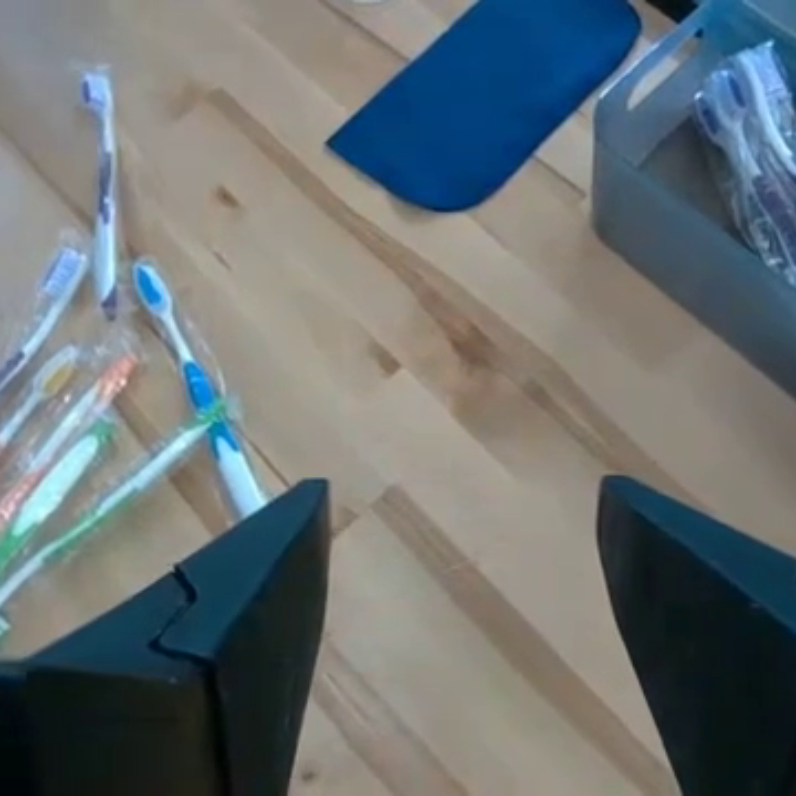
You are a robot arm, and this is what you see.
fingertip-to-thin toothbrush at (65, 275) distance:
0.384 metres
